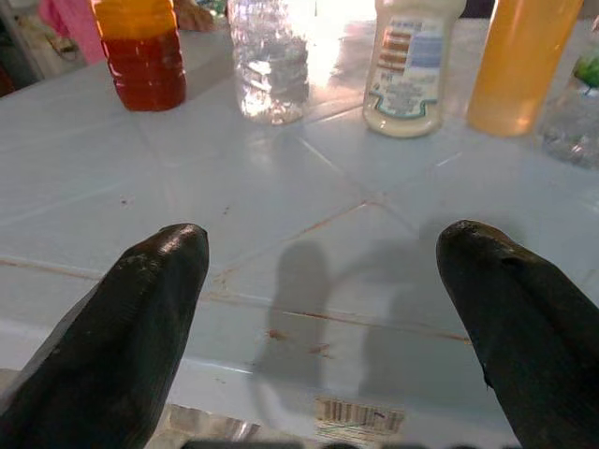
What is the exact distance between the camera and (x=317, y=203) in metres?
0.222

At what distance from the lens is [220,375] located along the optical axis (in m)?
0.140

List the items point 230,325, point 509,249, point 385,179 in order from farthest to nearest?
1. point 385,179
2. point 230,325
3. point 509,249

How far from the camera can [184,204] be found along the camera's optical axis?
0.220 meters

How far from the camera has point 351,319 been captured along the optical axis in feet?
0.519

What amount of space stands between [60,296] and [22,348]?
0.077ft

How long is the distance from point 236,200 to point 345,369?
4.76 inches

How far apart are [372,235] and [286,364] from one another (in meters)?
0.086

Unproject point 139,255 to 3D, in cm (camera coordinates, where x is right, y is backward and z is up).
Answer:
(-3.2, -7.6, -0.6)

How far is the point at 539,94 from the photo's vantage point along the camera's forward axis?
10.89 inches

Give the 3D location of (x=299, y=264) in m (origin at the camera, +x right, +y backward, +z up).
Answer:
(-0.001, -0.183, -0.018)

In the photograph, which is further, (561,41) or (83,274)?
(561,41)

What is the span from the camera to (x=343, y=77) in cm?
40.6

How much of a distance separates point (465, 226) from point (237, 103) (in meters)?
0.293

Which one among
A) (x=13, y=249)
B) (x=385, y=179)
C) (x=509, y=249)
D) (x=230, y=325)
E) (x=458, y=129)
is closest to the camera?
(x=509, y=249)

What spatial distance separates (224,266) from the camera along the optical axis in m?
0.181

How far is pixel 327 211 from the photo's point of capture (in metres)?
0.215

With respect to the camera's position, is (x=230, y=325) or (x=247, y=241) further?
(x=247, y=241)

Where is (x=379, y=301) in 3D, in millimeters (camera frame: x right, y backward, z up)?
(34, -165, -32)

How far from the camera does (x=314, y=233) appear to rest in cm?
20.0

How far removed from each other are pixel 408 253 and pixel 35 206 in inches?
8.38

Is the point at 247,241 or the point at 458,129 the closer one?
the point at 247,241

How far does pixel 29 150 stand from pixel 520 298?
1.079 ft
